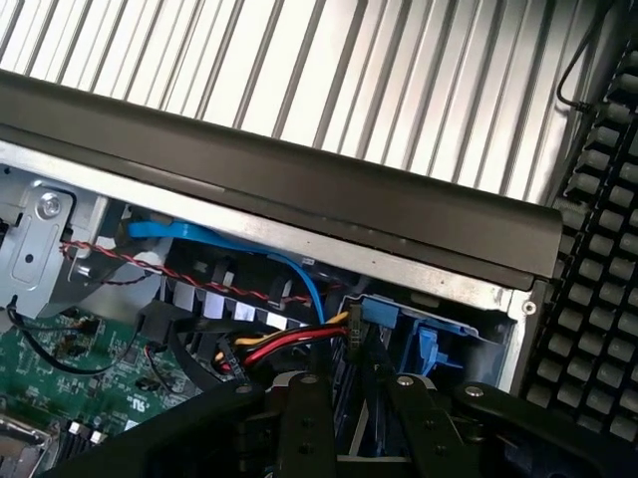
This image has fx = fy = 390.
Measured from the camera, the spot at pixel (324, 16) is 0.374 metres away.
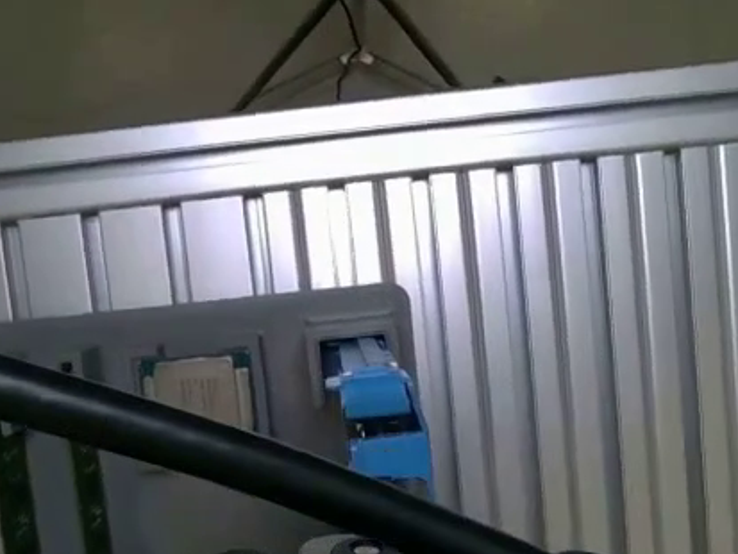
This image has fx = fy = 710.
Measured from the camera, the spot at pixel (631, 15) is 1.218 metres away.
